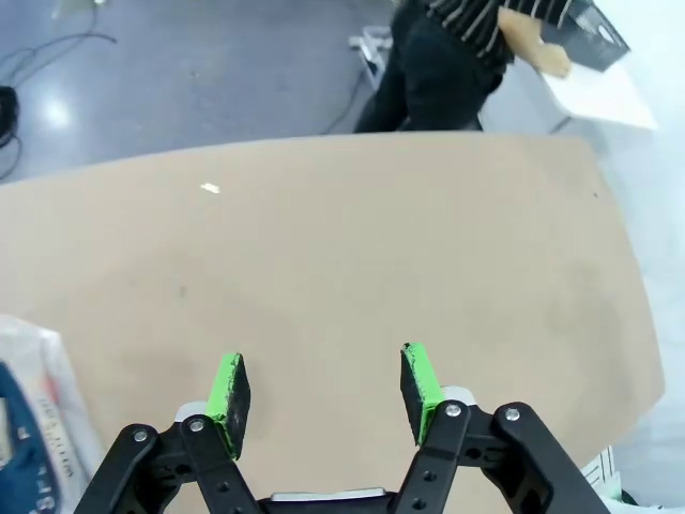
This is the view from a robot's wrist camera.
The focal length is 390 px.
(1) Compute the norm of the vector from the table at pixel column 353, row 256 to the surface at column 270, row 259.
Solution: About 4.2 inches, straight-line.
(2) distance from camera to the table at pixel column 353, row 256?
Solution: Roughly 19.7 inches.
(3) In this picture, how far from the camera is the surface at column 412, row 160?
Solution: 22.6 inches or so.
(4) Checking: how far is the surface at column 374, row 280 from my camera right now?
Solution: The depth is 19.6 inches.
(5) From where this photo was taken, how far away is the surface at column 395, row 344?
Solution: Looks like 18.9 inches.
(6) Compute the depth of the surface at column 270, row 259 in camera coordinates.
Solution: Around 18.8 inches.
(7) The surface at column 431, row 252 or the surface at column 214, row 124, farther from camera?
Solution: The surface at column 214, row 124 is deeper.
